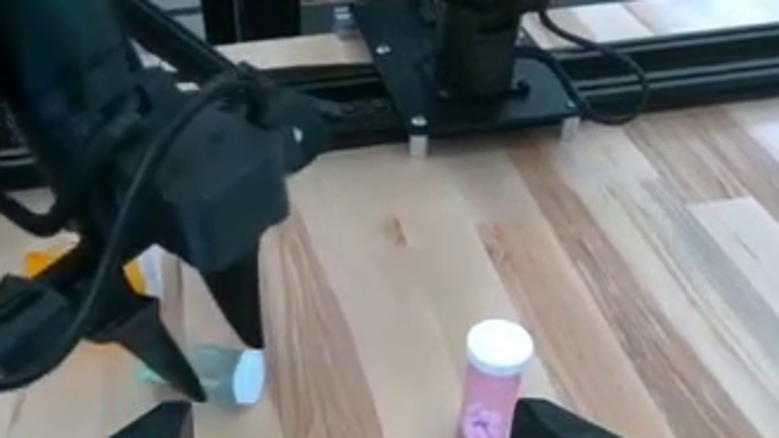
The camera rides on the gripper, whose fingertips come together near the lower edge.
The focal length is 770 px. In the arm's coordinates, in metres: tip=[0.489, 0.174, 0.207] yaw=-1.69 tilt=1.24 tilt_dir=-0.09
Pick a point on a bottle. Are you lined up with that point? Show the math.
Bottle: at (226, 375)
Going straight down, the gripper lands: below the picture
Offset right in the picture ≈ -0.059 m
Offset up in the picture ≈ 0.202 m
Picture right, in the arm's axes = (cos(yaw), sin(yaw)) = (cos(-1.69), sin(-1.69)) = (-0.119, -0.993)
Picture up, in the arm's axes = (-sin(yaw), cos(yaw)) = (0.993, -0.119)
Move = offset right × picture right + offset up × picture up = -0.059 × (-0.119, -0.993) + 0.202 × (0.993, -0.119) = (0.208, 0.035) m
New position = tip + move = (0.489, 0.174) + (0.208, 0.035) = (0.697, 0.209) m
Distance to move = √(0.208² + 0.035²) = 0.211 m
Lined up (within 0.02 m)? 0.211 ≥ 0.02, so no
